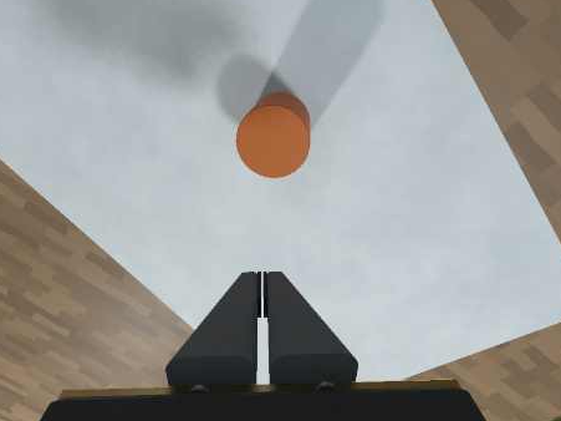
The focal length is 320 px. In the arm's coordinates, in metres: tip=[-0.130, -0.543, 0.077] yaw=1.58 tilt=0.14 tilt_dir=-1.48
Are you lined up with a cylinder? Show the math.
Cylinder: pixel (275, 136)
Spot straight below the gripper: (286, 163)
Error right in the image ≈ -0.004 m
Error up in the image ≈ 0.038 m
Image right, in the arm's axes = (cos(yaw), sin(yaw)) = (cos(1.58), sin(1.58)) = (-0.009, 1.000)
Image up, in the arm's axes = (-sin(yaw), cos(yaw)) = (-1.000, -0.009)
Move = error right × image right + error up × image up = -0.004 × (-0.009, 1.000) + 0.038 × (-1.000, -0.009) = (-0.038, -0.004) m
Goal = tip + move = (-0.130, -0.543) + (-0.038, -0.004) = (-0.168, -0.547) m
Distance to move = √((-0.038)² + (-0.004)²) = 0.038 m
Lined up (within 0.02 m)? 0.038 ≥ 0.02, so no
